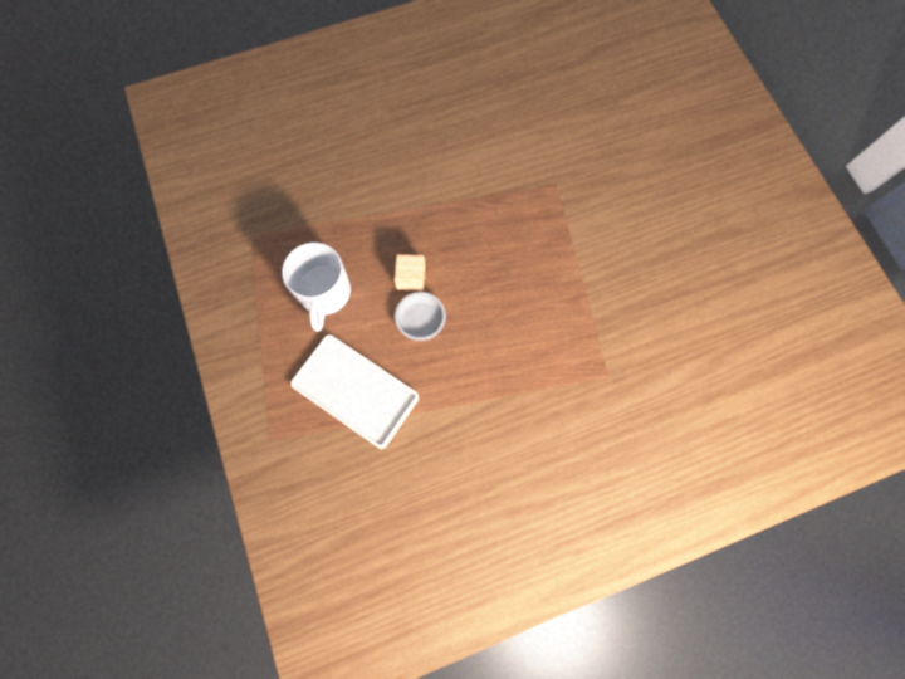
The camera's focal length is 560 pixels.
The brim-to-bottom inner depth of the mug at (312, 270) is 7.9 cm.
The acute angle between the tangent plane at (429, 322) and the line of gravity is 89 deg.
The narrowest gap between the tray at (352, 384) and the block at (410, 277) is 13.3 cm.
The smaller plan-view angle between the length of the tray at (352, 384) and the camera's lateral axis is 34 deg.
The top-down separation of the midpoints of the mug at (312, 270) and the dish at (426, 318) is 17.8 cm.
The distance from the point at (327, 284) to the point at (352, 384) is 18.2 cm.
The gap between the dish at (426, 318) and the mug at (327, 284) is 9.0 cm.
